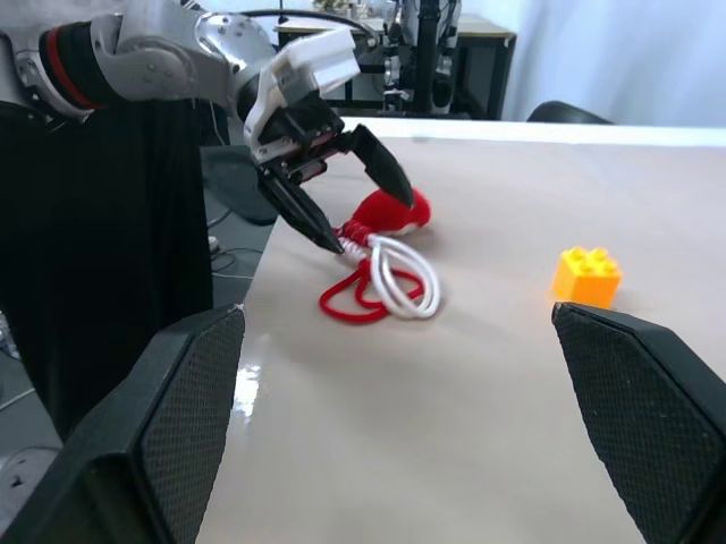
> From the red ball at x=391, y=211, how far is pixel x=200, y=39 (millimeters)? No need to be exact.
185 millimeters.
> Has pixel x=377, y=264 got more than 200 millimeters of space between it and the camera?
Yes.
> Farther one, the red ball at x=391, y=211 or pixel x=280, y=171?
The red ball at x=391, y=211.
> Next: pixel x=110, y=19 or pixel x=205, y=385, which is closer to the camera?
Pixel x=205, y=385.
> Tell me if pixel x=378, y=244 is beyond 700 millimeters from the camera.
No.
> Tell me the distance from the camera to pixel x=307, y=169. Answer in millimeters. No need to be exact.
323 millimeters.
> Range to pixel x=200, y=39 (millimeters)? No need to be exact.
301 millimeters.
